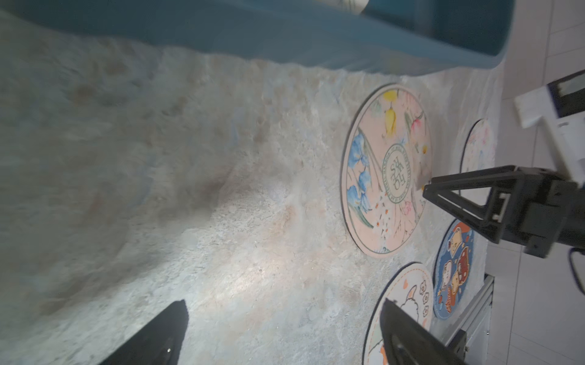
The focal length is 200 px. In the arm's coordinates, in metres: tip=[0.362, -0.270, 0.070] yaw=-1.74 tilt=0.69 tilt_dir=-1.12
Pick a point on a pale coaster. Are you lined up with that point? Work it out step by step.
Pale coaster: at (477, 148)
Going straight down, the gripper lands at: (243, 261)
Gap right in the image ~ 0.436 m
Gap up in the image ~ 0.091 m
Image right, in the arm's axes = (cos(yaw), sin(yaw)) = (cos(-1.74), sin(-1.74)) = (-0.168, -0.986)
Image up, in the arm's axes = (-sin(yaw), cos(yaw)) = (0.986, -0.168)
Move = gap right * image right + gap up * image up = 0.436 * (-0.168, -0.986) + 0.091 * (0.986, -0.168) = (0.016, -0.445) m
Goal = tip + move = (0.362, -0.270) + (0.016, -0.445) = (0.378, -0.715) m
Distance to move = sqrt(0.016**2 + (-0.445)**2) = 0.445 m
Lined up (within 0.02 m)? 0.445 >= 0.02, so no
